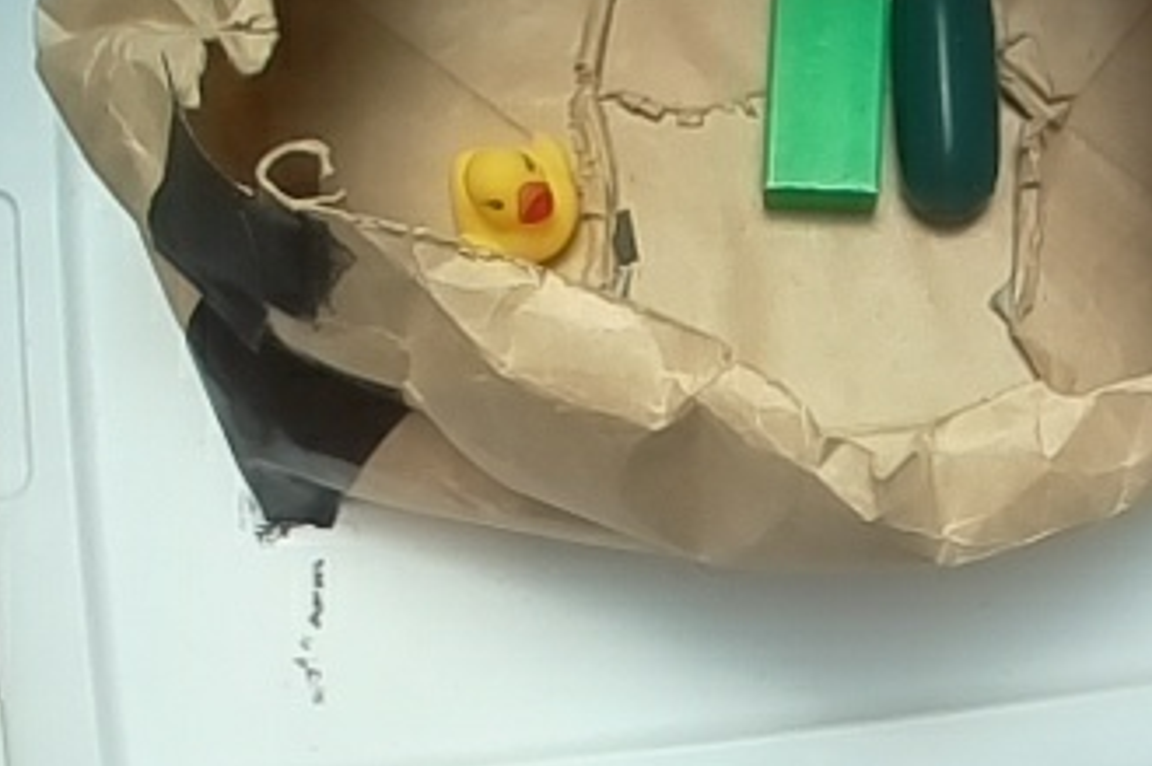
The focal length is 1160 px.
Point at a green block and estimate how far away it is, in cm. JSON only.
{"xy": [831, 1], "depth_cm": 28.6}
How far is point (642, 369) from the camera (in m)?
0.180
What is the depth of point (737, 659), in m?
0.289
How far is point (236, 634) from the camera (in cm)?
29.2
